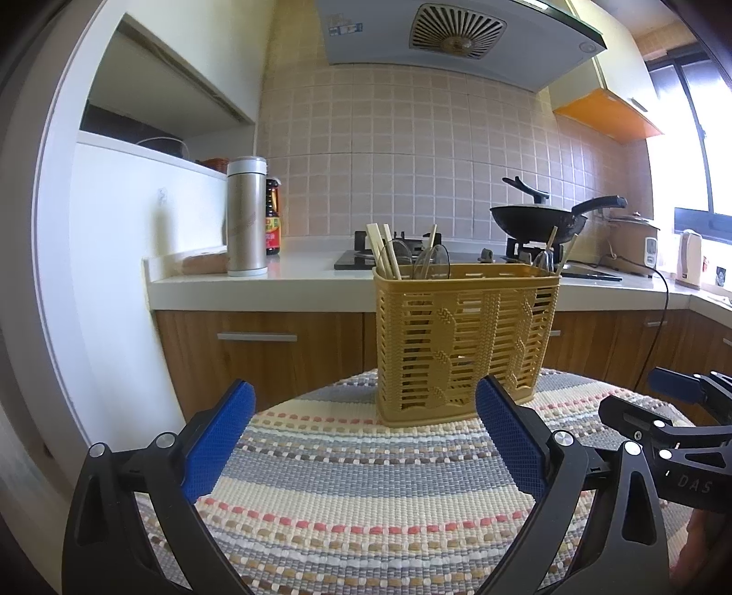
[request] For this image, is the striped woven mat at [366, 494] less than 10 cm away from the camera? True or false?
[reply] False
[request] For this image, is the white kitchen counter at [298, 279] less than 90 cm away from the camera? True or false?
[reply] True
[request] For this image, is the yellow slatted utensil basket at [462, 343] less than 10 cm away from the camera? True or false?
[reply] False
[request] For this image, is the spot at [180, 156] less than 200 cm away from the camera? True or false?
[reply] True
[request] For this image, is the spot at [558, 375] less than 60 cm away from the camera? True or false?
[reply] True
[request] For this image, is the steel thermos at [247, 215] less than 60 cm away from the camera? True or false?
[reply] True
